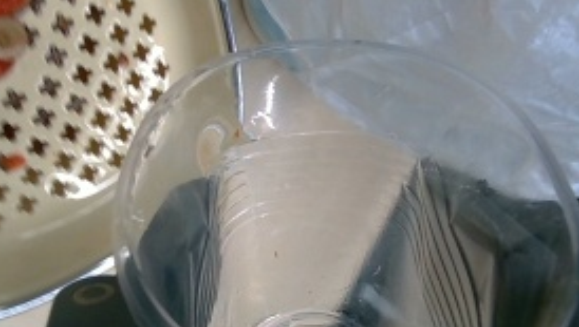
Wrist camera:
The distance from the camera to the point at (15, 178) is 168 millimetres.
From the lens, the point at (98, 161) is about 187 millimetres away.
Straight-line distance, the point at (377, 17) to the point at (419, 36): 23 millimetres.
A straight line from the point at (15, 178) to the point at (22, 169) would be 4 millimetres long.
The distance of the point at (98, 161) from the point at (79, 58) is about 42 millimetres.
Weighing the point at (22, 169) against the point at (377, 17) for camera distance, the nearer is the point at (22, 169).
